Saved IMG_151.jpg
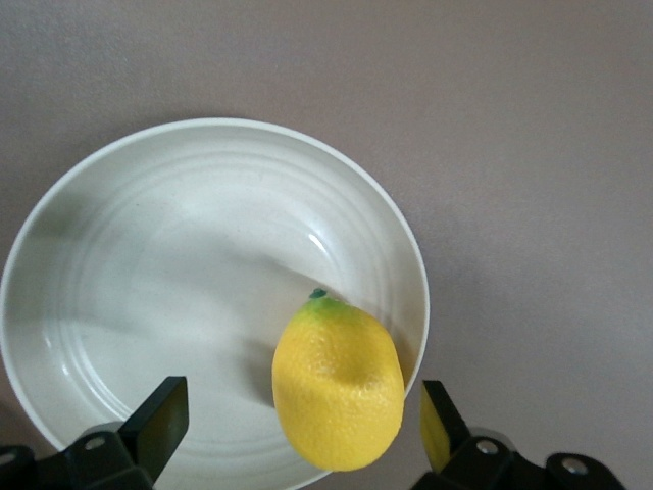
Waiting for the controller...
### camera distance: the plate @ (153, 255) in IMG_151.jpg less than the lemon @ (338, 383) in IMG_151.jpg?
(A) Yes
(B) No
(B) No

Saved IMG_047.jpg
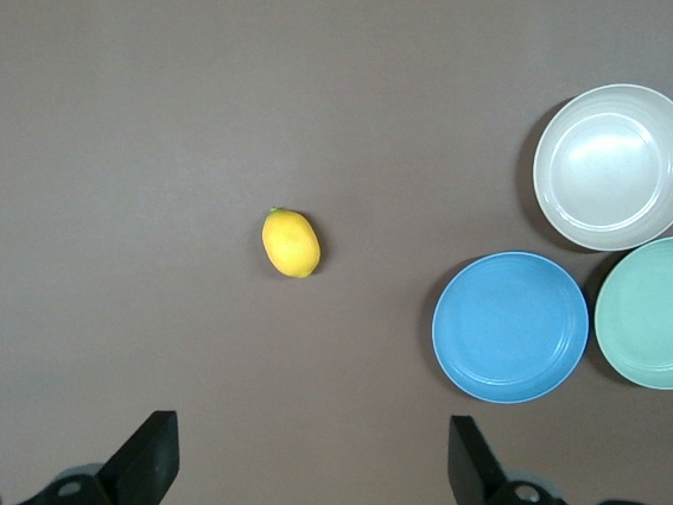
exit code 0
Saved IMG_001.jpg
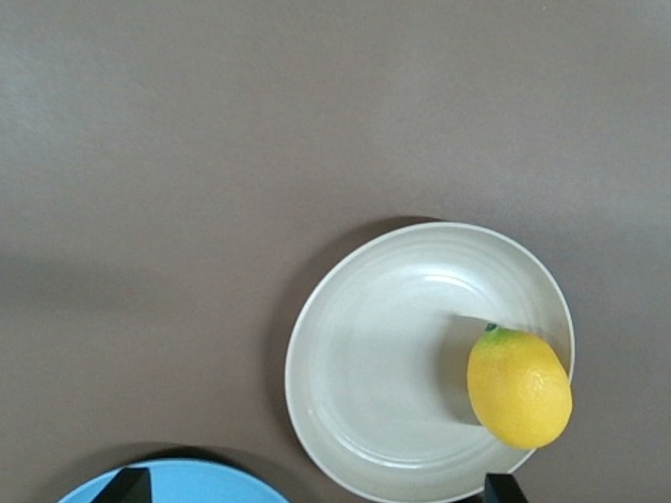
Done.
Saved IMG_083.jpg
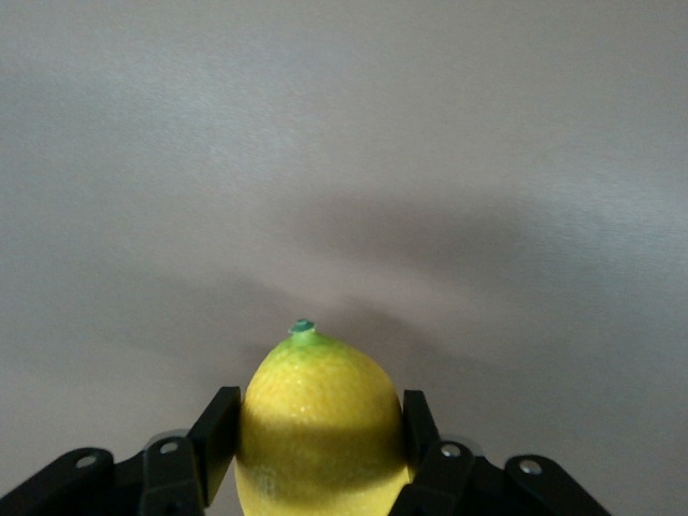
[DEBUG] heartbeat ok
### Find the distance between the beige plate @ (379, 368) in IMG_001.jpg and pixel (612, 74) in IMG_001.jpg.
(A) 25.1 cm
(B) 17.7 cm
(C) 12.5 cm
(A) 25.1 cm

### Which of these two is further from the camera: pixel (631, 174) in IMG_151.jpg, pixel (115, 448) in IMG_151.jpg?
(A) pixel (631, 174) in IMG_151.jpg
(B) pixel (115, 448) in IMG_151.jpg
(A) pixel (631, 174) in IMG_151.jpg

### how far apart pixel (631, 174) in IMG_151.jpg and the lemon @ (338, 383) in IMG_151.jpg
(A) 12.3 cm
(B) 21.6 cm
(B) 21.6 cm

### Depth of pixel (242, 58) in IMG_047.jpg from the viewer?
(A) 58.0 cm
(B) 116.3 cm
(A) 58.0 cm

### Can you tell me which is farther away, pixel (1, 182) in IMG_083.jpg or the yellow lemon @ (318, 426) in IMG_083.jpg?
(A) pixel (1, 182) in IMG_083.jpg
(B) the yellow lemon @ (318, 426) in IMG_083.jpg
(A) pixel (1, 182) in IMG_083.jpg

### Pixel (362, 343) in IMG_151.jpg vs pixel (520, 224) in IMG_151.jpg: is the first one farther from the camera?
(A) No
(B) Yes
(A) No

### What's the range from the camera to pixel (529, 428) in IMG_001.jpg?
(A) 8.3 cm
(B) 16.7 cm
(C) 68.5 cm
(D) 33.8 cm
(D) 33.8 cm

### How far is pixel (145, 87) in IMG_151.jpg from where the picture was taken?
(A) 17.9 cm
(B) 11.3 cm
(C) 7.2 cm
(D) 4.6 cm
(A) 17.9 cm

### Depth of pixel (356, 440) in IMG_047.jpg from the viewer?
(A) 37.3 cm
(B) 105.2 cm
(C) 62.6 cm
(C) 62.6 cm

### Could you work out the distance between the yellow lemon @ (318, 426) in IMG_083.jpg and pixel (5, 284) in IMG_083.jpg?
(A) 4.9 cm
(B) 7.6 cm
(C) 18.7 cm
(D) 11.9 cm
(C) 18.7 cm

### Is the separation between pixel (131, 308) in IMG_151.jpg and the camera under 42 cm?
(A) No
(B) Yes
(B) Yes

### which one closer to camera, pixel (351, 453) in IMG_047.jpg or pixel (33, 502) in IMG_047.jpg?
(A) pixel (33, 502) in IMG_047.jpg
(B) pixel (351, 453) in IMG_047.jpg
(A) pixel (33, 502) in IMG_047.jpg

